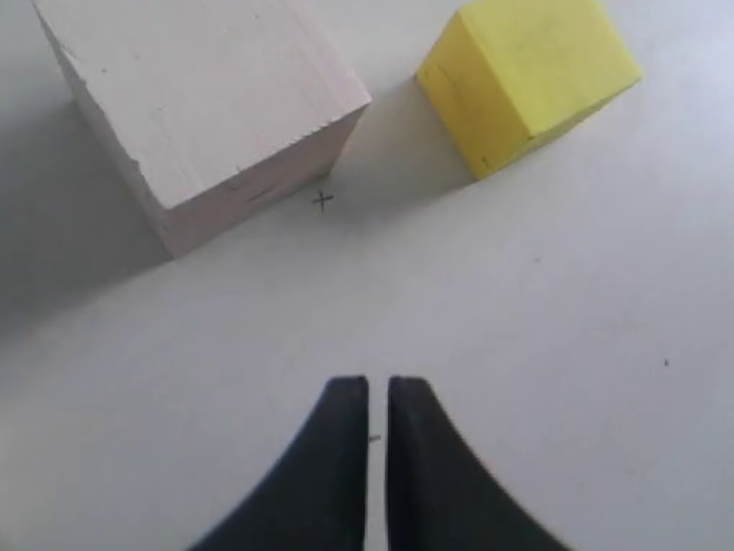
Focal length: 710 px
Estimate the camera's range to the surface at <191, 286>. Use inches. Roughly 11.6 inches
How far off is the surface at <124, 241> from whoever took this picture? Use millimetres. Roughly 292 millimetres
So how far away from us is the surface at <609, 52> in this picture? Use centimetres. Roughly 28.4 centimetres
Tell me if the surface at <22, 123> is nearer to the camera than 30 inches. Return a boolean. True
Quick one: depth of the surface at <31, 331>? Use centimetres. Roughly 27.9 centimetres
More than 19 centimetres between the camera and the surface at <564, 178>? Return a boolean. True
